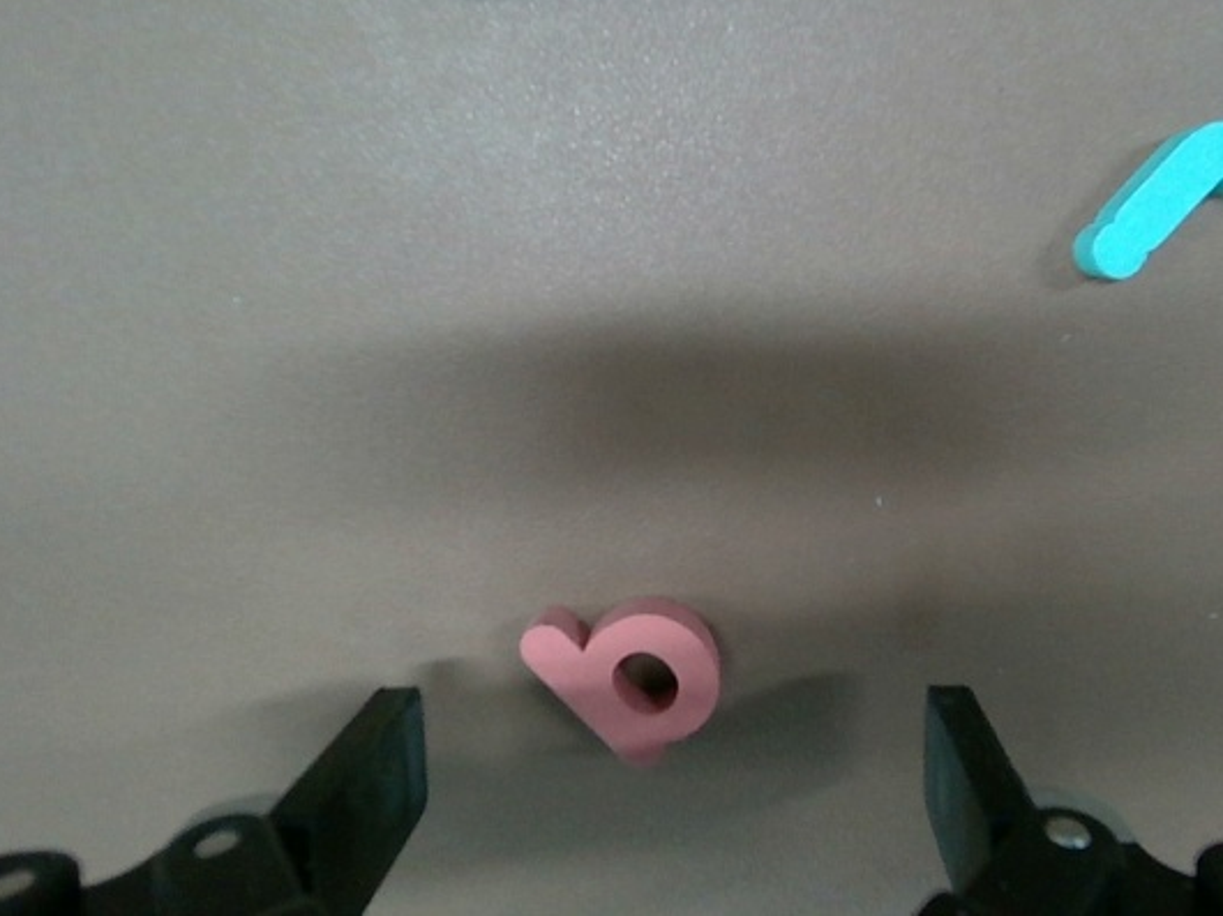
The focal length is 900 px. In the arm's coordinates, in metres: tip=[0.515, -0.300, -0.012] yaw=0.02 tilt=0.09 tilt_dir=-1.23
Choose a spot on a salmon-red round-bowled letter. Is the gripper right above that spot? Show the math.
Salmon-red round-bowled letter: pixel (626, 677)
Spot straight below the gripper: (675, 710)
Offset right in the image ≈ -0.009 m
Offset up in the image ≈ 0.009 m
Image right, in the arm's axes = (cos(yaw), sin(yaw)) = (cos(0.02), sin(0.02)) = (1.000, 0.020)
Image up, in the arm's axes = (-sin(yaw), cos(yaw)) = (-0.020, 1.000)
Move = offset right * image right + offset up * image up = -0.009 * (1.000, 0.020) + 0.009 * (-0.020, 1.000) = (-0.009, 0.009) m
Target = tip + move = (0.515, -0.300) + (-0.009, 0.009) = (0.506, -0.291) m
Distance to move = sqrt((-0.009)^2 + 0.009^2) = 0.013 m
Lined up (within 0.02 m)? 0.013 < 0.02, so yes
